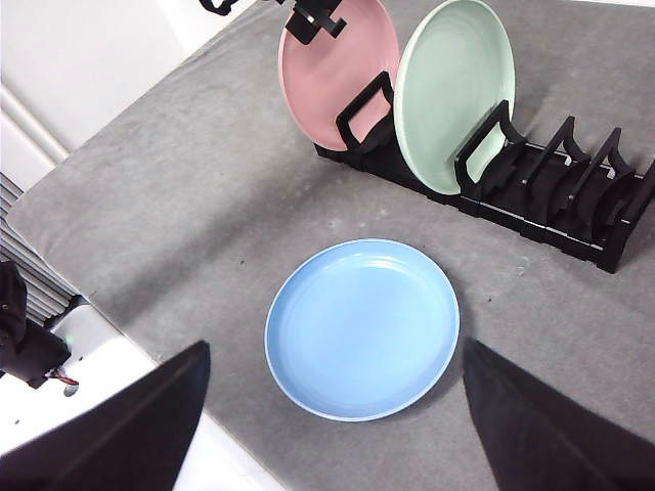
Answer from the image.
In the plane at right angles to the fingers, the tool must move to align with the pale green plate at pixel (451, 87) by 12.5 cm right and 4.9 cm up.
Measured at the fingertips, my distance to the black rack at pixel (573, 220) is 41.0 cm.
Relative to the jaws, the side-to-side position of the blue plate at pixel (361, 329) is 2.7 cm right.
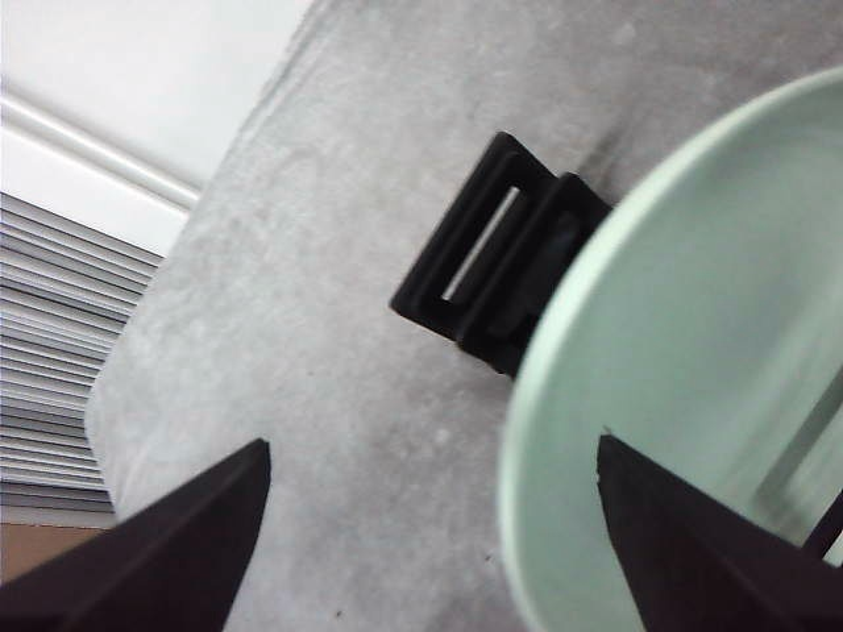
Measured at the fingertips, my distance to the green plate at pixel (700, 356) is 9.3 cm.
